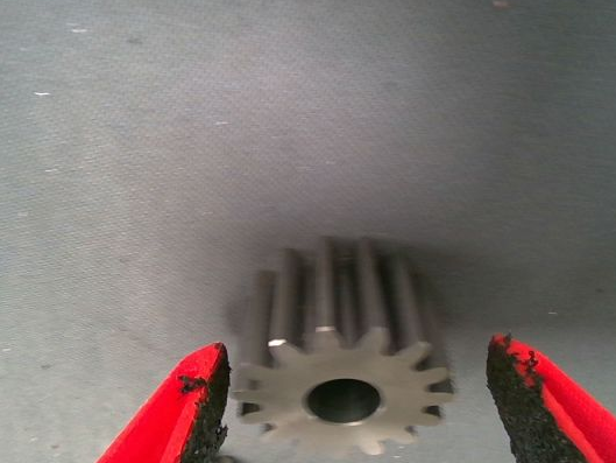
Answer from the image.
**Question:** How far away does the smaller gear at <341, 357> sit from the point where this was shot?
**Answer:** Its depth is about 3.1 inches.

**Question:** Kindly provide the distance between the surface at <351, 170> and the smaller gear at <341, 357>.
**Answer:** It's about 1.4 inches.

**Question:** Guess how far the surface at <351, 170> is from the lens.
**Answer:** The camera is 3.3 inches from the surface at <351, 170>.

